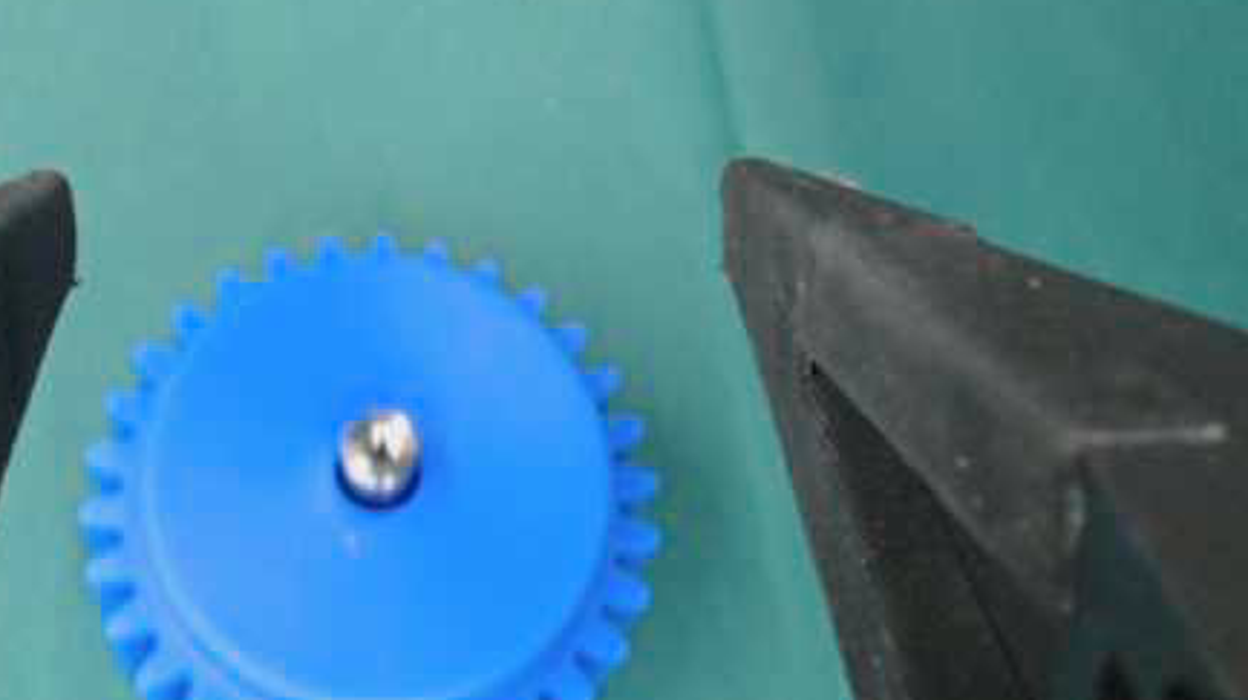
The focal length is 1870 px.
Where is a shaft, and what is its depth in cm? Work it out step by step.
Pixel: (381, 453)
Edge pixels: (373, 501), (384, 410)
Size in pixels = sqrt((384 - 373)**2 + (501 - 410)**2) = 92 px
Actual size ~ 1.4 cm
Distance from the camera = focal length * actual size / size in pixels = 1870 * 1.4 / 92 = 28.5 cm
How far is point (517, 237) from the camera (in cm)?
35.0
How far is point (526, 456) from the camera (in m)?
0.288
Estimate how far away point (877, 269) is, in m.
0.117
